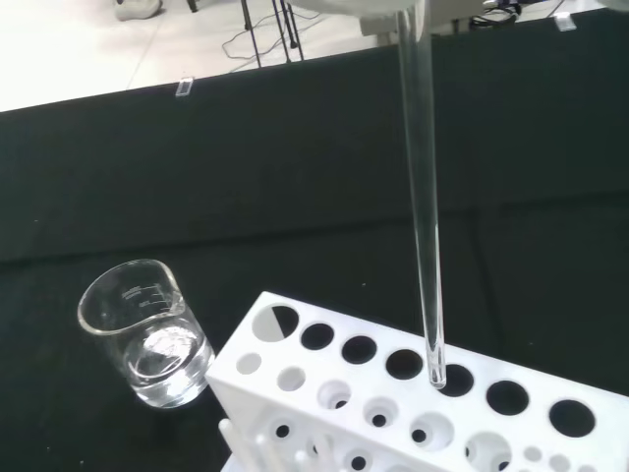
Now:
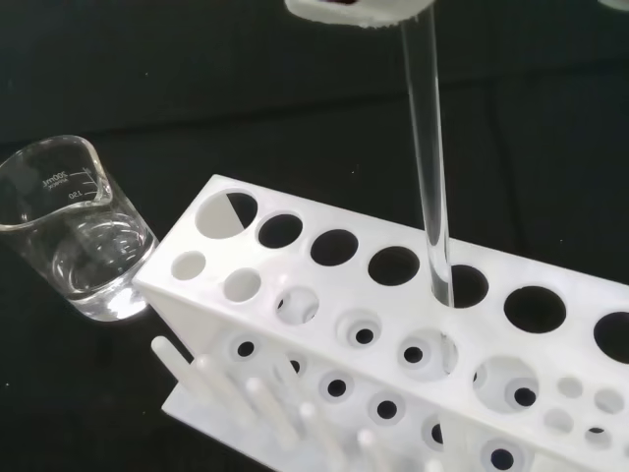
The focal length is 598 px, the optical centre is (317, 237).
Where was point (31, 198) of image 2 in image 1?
[113, 307]
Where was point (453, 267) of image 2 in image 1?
[447, 366]
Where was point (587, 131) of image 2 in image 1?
[550, 254]
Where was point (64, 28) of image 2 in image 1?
[115, 155]
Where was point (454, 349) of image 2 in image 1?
[451, 428]
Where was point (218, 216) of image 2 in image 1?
[267, 324]
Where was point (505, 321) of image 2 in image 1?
[486, 406]
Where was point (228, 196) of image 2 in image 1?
[273, 308]
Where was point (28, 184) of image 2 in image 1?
[113, 296]
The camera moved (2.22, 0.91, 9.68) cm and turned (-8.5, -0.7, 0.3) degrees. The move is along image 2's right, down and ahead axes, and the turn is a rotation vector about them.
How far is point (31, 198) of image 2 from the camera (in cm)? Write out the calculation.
In image 1: (113, 307)
Lens distortion: small
Without the rotation = (113, 307) rotated by (8.5, 0.7, -0.3) degrees = (123, 219)
Parallax in x = 123 - 31 = 92 px
Pixels from centre = 123 - 317 = -194 px
Depth = (focal length · move right - pixels from centre · move ahead) / parallax = (598 · 2.22 - (-194) · 9.68) / 92 = (1327.56 - (-1877.92)) / 92 = 3205.48 / 92 = 34.8 cm
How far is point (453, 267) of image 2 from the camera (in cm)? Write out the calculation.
In image 1: (447, 366)
Lens distortion: small
Without the rotation = (447, 366) rotated by (8.5, 0.7, -0.3) degrees = (452, 275)
Parallax in y = 275 - 267 = 8 px, too small to triangulate
Estimated depth ≈ 24.7 cm
